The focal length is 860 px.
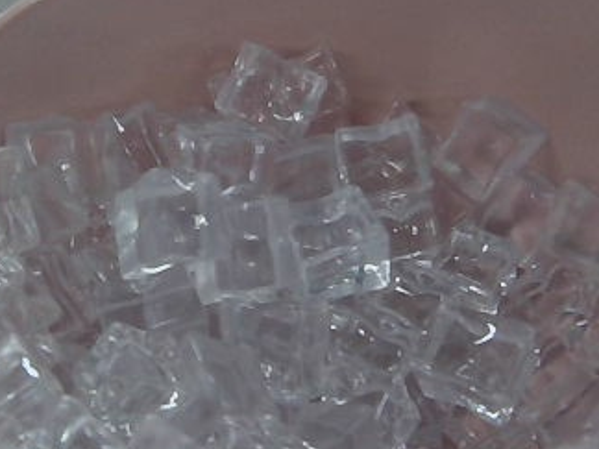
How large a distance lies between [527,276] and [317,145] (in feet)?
0.221

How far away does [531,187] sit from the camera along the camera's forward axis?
25.1 cm

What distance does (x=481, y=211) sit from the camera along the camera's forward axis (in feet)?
0.839

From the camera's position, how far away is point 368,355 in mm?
223

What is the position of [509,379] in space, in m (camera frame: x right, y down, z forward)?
(0.054, 0.040, 0.229)

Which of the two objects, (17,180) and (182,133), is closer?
(17,180)

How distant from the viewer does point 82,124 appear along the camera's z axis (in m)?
0.220

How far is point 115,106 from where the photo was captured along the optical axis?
0.250 m

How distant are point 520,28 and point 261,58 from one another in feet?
0.247

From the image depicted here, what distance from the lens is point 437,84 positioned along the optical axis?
26.9 centimetres

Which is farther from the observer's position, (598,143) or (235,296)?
(598,143)

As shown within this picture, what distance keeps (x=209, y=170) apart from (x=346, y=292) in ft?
0.163

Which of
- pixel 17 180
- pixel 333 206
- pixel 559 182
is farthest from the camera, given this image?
pixel 559 182

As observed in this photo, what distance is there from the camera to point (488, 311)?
23.4cm

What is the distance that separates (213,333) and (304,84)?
9.0 centimetres

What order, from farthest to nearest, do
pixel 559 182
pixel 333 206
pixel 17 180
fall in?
pixel 559 182 → pixel 333 206 → pixel 17 180

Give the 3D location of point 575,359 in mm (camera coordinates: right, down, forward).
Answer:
(70, 34, 228)

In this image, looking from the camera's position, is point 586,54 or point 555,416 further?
point 586,54

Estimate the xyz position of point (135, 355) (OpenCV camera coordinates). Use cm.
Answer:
(-3.8, 3.1, 20.0)

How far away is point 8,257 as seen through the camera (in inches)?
7.71

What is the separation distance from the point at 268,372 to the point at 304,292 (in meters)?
0.023

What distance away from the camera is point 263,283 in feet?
0.706
